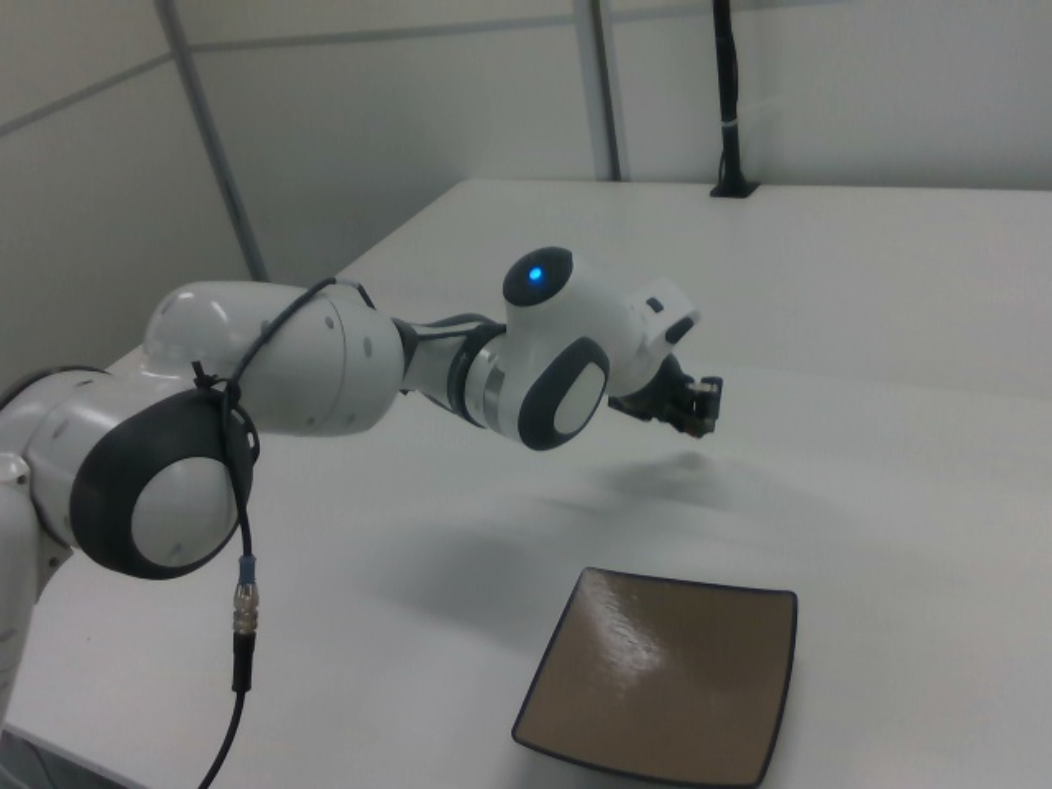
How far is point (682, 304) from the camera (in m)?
0.970
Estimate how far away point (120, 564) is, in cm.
57.8
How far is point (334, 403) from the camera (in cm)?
70.8
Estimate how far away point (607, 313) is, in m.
0.902
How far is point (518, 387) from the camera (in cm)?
87.9
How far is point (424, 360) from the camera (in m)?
0.922
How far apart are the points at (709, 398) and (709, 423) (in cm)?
8.5
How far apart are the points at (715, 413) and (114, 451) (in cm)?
67.2
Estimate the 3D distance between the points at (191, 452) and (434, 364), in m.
0.375
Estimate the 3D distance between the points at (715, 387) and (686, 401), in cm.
3.8
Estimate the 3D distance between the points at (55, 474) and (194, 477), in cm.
8.5
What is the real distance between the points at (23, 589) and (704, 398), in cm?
68.2
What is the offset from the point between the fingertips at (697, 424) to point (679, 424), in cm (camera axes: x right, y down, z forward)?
-2.1, 0.0, -0.3
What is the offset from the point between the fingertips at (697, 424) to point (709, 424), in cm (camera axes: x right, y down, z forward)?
0.9, -0.1, -2.6
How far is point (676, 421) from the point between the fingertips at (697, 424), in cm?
2.8
